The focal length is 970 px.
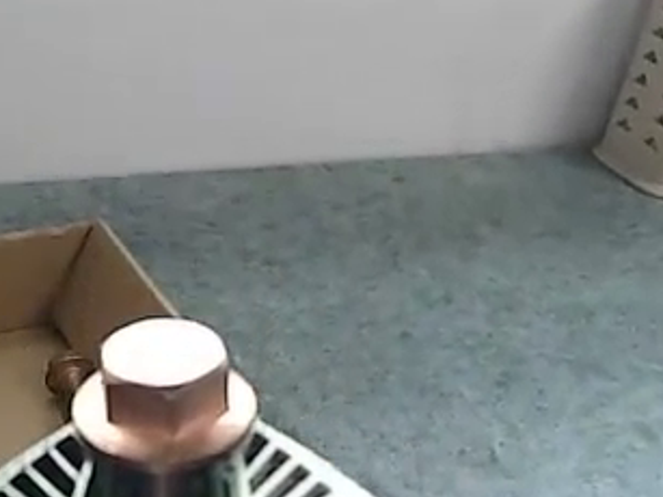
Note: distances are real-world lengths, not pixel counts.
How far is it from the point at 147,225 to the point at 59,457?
1.304 feet

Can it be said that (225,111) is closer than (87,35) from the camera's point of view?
No

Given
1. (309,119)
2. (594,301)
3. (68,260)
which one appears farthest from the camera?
(309,119)

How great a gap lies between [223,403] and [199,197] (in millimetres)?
431

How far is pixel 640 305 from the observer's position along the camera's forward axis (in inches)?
21.52

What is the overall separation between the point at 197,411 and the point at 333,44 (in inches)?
18.45

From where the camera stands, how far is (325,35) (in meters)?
0.554

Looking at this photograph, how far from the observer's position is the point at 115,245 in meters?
0.390

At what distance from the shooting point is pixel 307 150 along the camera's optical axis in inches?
23.43

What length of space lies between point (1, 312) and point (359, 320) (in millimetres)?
173

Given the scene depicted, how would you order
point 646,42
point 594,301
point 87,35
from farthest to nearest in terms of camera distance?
point 646,42 → point 594,301 → point 87,35

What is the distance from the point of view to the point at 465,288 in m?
0.522

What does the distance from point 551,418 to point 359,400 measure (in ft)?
0.286

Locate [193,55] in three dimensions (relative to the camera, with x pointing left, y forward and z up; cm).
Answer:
(7.4, 52.0, 10.4)

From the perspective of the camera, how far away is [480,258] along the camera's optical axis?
55.2 centimetres

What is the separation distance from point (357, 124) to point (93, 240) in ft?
0.801

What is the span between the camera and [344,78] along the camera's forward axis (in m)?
0.578

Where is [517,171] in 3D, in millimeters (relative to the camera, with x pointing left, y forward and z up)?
(-118, 655, 49)

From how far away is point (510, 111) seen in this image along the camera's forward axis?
66.0cm

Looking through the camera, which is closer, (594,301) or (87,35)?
(87,35)

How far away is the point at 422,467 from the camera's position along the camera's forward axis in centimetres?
39.9

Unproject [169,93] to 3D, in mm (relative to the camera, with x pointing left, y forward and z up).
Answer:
(88, 526, 84)

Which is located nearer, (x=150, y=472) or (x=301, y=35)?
(x=150, y=472)
